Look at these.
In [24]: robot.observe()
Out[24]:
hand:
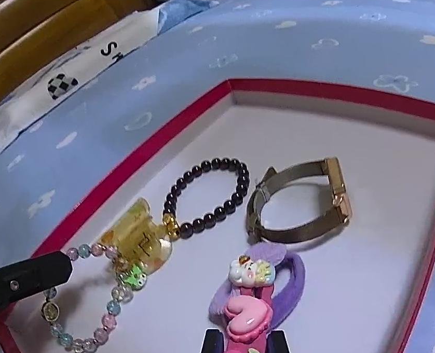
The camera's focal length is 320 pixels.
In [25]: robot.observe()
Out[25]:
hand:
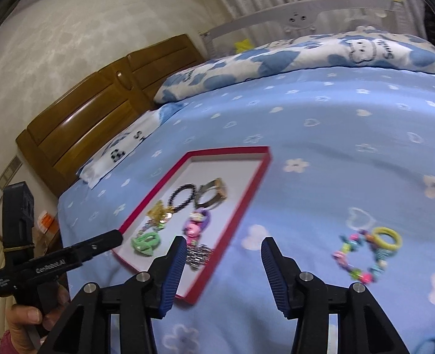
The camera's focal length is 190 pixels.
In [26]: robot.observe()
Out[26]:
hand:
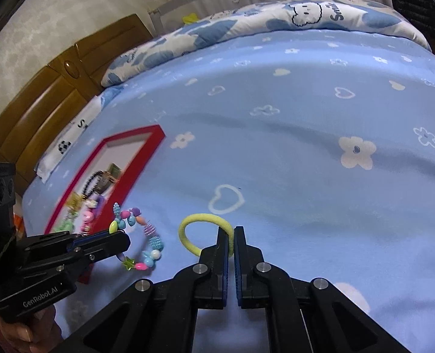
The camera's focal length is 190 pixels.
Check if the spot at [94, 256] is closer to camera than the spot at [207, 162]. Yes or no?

yes

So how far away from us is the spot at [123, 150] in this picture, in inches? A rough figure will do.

Depth: 14 inches.

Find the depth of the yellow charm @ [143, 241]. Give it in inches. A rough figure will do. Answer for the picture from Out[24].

Maybe 7 inches.

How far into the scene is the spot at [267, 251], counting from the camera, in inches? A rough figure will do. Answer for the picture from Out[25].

4 inches from the camera.

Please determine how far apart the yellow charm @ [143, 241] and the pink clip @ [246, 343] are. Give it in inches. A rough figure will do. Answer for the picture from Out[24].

Just about 4 inches.

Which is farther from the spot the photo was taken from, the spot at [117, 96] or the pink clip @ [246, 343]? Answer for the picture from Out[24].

The spot at [117, 96] is the more distant one.

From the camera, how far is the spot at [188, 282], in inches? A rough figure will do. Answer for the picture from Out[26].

3 inches from the camera.

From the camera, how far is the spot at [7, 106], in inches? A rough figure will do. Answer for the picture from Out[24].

It's roughly 27 inches from the lens.

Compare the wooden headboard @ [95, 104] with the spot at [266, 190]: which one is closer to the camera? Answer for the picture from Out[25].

The spot at [266, 190], it seems.

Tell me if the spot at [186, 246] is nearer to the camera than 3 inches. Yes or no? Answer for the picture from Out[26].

no

